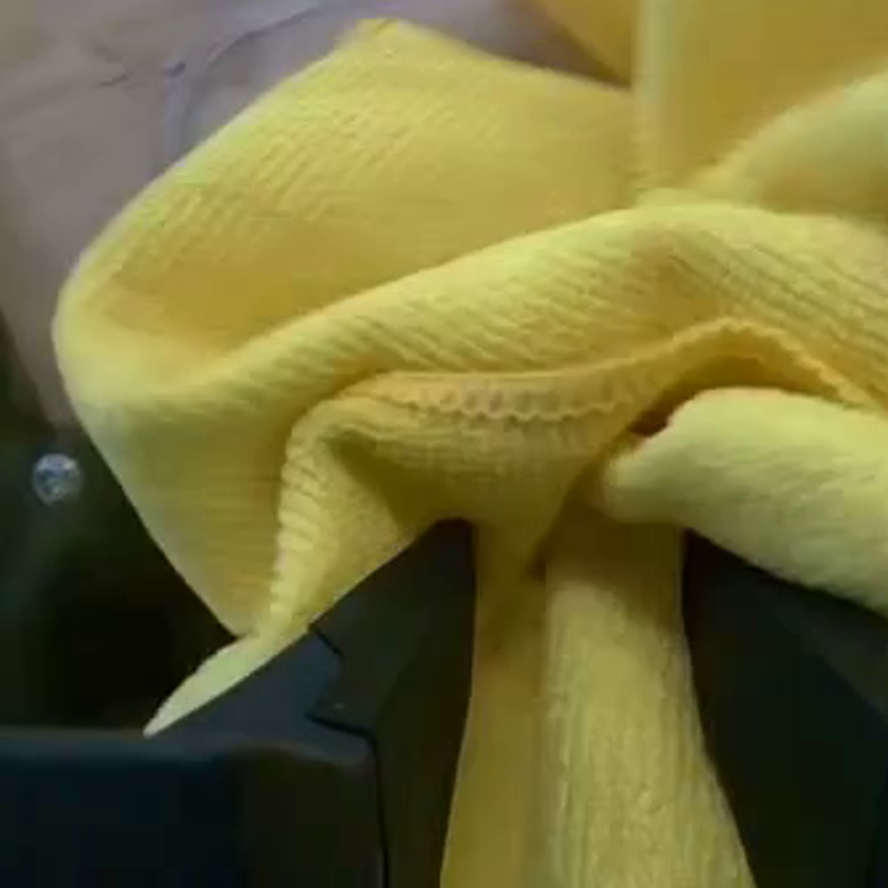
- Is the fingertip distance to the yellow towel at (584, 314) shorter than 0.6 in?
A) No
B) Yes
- A)
